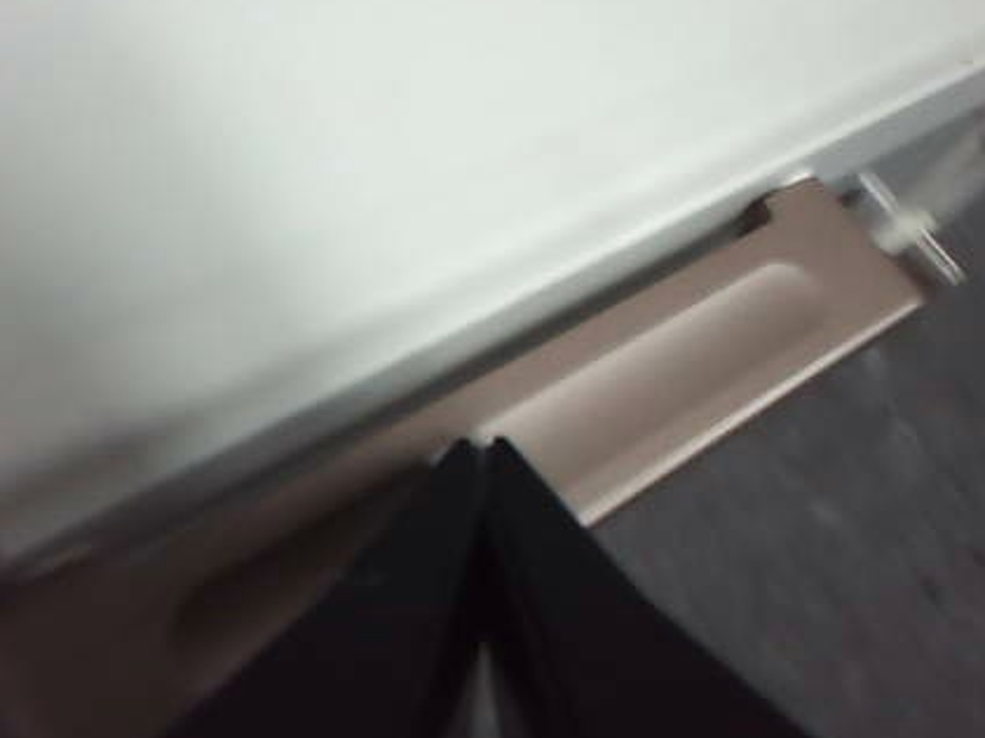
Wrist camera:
| the beige handle located at 702,376 depth along approach from the jaw tips | 0.8 inches |
| planar gripper move to the beige handle located at 702,376 | right: 1.1 inches; up: 0.0 inches |
